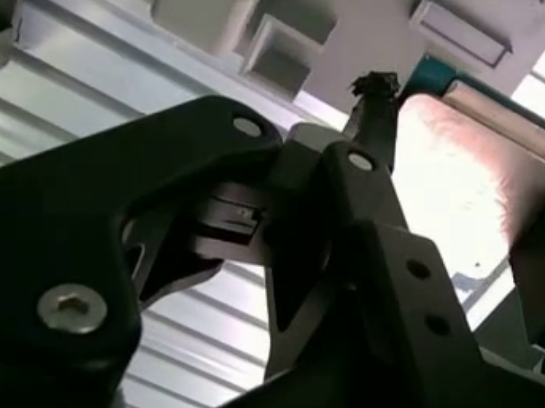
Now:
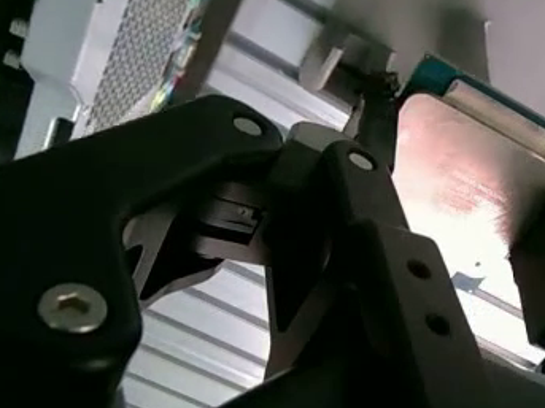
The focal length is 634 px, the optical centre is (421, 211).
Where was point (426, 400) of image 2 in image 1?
on the gripper
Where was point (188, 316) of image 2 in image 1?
hidden
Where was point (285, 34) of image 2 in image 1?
out of view
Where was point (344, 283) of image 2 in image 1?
on the gripper
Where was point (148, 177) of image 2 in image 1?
on the gripper
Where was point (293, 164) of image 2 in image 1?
on the gripper
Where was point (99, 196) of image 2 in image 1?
on the gripper
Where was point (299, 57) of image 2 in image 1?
out of view
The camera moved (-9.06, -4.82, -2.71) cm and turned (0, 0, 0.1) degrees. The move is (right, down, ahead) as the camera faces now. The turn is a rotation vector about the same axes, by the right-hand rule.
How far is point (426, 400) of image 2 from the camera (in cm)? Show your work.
Match in image 1: it moves with the camera, so can't triangulate
Depth by eye ≈ 6.7 cm
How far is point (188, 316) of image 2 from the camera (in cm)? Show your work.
Match in image 1: hidden, so can't triangulate
Depth by eye ≈ 49.1 cm
